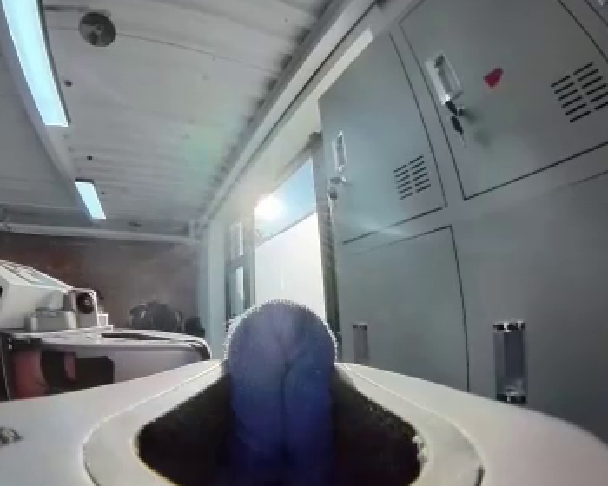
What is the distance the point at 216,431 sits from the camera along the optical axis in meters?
0.078

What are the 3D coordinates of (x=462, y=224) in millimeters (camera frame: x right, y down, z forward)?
(238, -27, 362)

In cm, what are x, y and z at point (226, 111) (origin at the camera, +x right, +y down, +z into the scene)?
(-66.3, -114.7, 208.7)

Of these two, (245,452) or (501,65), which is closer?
(245,452)

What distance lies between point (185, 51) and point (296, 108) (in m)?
0.873

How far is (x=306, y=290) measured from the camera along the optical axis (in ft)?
7.210

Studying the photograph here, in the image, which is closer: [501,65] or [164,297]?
[501,65]

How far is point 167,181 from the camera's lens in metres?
3.095

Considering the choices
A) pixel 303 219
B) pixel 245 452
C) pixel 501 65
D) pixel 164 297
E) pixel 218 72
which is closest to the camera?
pixel 245 452

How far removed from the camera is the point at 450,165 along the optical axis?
38.0 centimetres

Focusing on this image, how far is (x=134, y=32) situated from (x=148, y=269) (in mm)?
3991

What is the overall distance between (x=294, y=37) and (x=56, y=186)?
3.440 metres

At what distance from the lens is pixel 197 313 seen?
4.466m

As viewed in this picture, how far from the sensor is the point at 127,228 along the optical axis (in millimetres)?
4039

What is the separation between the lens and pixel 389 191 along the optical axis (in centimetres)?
49.0

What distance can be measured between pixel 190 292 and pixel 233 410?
16.211 ft

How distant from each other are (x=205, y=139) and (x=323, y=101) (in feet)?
6.913

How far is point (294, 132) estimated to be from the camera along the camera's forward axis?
6.647 feet

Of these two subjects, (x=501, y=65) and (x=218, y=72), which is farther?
(x=218, y=72)

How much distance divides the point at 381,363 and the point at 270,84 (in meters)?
2.041

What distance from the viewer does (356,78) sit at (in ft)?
1.896

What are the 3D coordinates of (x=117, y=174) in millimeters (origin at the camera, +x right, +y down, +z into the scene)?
(-2296, -856, 2747)

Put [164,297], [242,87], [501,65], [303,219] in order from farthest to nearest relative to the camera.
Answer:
[164,297] > [303,219] > [242,87] > [501,65]
